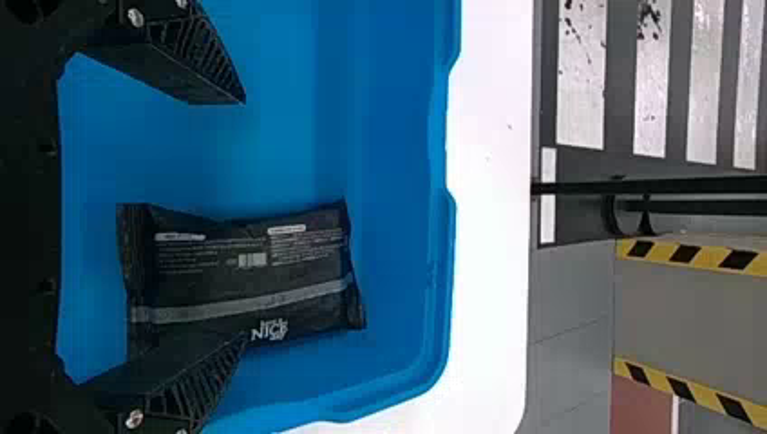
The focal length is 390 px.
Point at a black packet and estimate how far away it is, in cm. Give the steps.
Pixel: (254, 275)
Endpoints: (125, 281), (350, 259)
Span in the image = √((350 - 125)² + (281 - 259)²) = 226 px
Actual span ≈ 12.5 cm
Distance from the camera = focal length × actual span / span in the image = 390 × 12.5 / 226 = 21.6 cm
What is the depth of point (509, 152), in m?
0.38
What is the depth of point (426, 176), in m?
0.24
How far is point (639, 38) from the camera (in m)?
2.10
